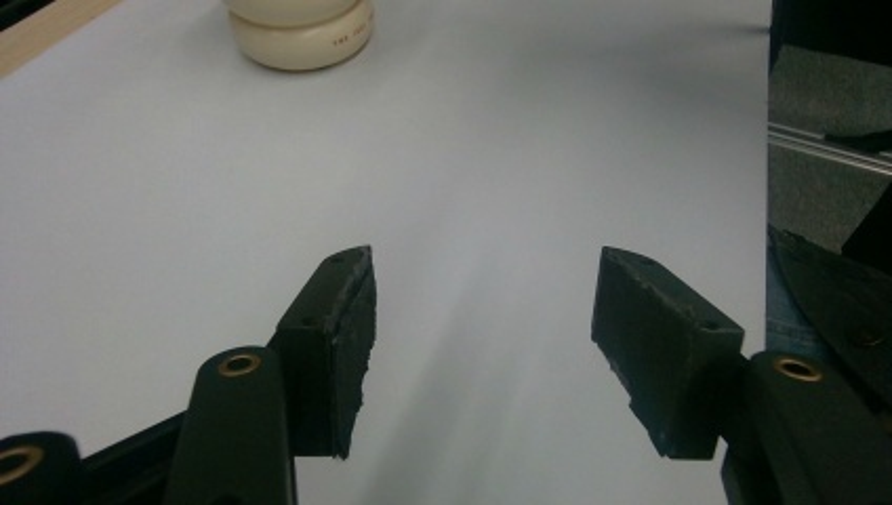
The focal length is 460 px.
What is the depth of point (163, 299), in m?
0.219
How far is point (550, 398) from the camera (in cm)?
19.4
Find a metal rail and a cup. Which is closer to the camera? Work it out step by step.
Metal rail: pixel (832, 148), depth ≈ 111.7 cm
Cup: pixel (299, 32), depth ≈ 29.2 cm
Comparison: 29.2 < 111.7
Answer: cup
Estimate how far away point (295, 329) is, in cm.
7.2
